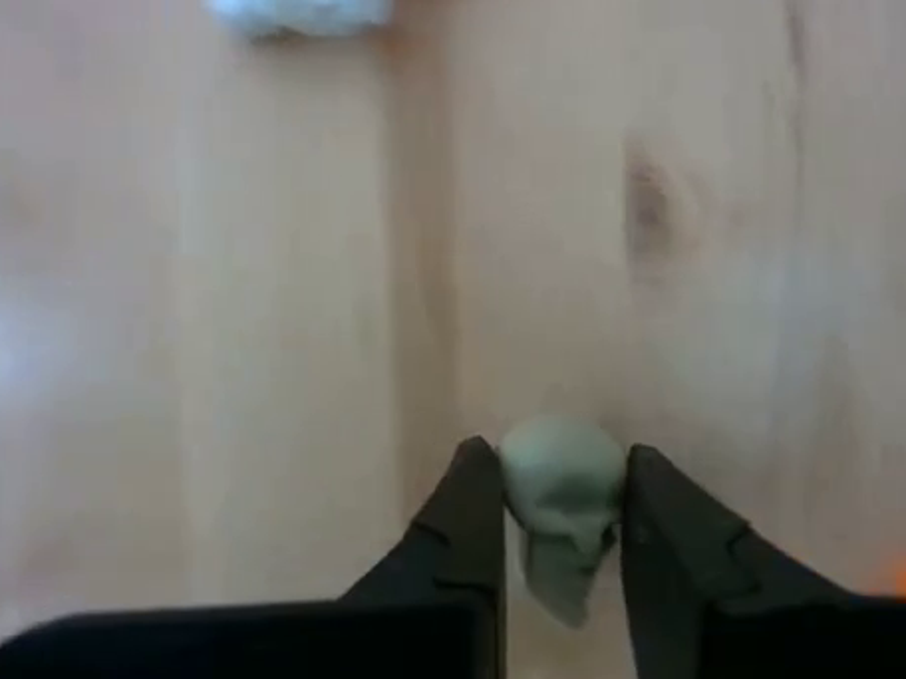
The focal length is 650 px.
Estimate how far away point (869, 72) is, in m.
0.112
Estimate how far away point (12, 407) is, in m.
0.133
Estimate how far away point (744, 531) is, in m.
0.075
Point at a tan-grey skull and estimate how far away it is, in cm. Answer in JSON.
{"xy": [559, 505], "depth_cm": 9.7}
